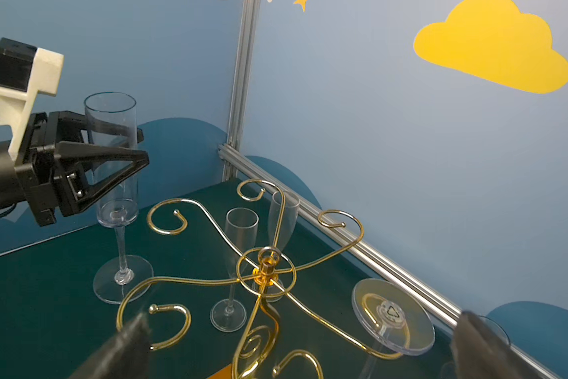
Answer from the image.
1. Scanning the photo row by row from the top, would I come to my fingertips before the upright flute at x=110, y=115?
no
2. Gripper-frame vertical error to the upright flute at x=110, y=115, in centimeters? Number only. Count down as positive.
4.4
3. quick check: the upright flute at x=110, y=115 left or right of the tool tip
left
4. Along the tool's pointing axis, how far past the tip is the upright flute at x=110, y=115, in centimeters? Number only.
25.2
